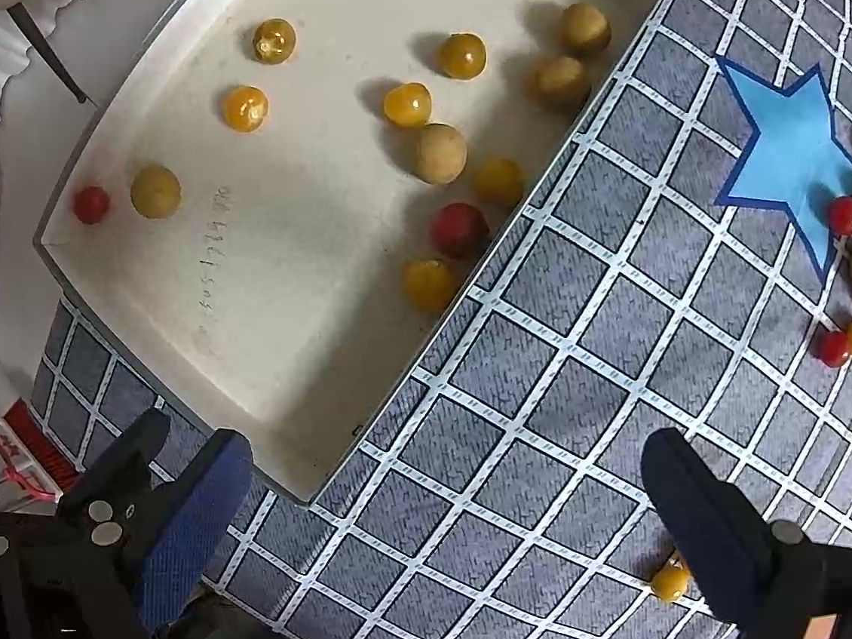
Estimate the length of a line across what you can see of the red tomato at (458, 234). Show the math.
Real span: about 2.2 cm
Edges: (448, 255), (472, 206)
Apparent span = sqrt((472 - 448)^2 + (255 - 206)^2) = 55 px
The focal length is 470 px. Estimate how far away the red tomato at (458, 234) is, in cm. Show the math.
Distance = focal length * real span / apparent span = 470 * 2.2 / 55 = 18.8 cm
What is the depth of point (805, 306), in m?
0.19
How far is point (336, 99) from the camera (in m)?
0.20
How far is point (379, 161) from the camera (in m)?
0.20
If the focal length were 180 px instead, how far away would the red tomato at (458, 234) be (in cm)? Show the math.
Distance = focal length * real span / apparent span = 180 * 2.2 / 55 = 7.2 cm
